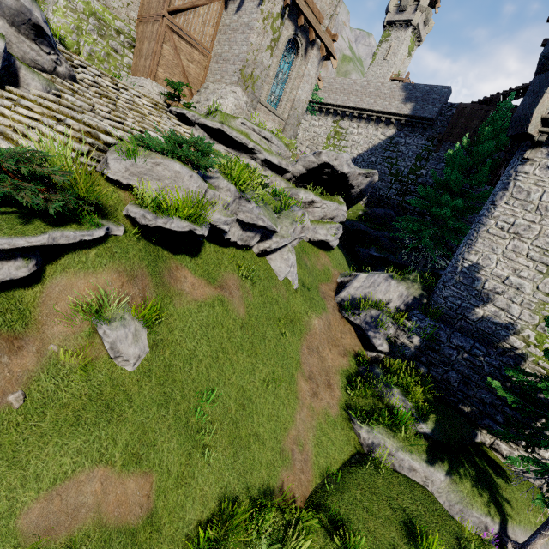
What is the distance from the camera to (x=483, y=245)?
11.0 metres

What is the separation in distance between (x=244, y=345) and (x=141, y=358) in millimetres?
3058

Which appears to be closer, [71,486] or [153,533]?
[71,486]

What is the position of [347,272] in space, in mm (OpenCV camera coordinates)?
(4743, -139, 17750)

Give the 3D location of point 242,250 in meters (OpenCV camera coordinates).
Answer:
(-1.18, -0.89, 10.03)

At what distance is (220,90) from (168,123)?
422 cm

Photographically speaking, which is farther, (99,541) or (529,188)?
(529,188)

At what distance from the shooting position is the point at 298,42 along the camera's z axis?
16.3 m

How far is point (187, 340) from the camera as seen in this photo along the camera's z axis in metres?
6.78

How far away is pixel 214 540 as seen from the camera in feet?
17.9

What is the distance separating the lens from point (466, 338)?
1104 centimetres

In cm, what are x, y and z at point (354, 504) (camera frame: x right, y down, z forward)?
(213, 611, 728)

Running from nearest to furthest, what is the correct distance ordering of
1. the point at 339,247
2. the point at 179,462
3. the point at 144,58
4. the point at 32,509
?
the point at 32,509 < the point at 179,462 < the point at 144,58 < the point at 339,247

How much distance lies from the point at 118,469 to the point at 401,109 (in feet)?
100

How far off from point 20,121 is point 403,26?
2423 inches

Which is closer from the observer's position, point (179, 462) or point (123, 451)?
point (123, 451)

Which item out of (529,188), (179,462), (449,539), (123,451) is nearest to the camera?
(123,451)

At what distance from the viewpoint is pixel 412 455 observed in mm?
8711

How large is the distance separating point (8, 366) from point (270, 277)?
7.48 m

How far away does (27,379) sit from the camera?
447cm

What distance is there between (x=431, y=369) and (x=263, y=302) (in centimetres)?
767

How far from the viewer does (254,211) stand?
8680 mm

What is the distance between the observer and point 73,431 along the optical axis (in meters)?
4.47
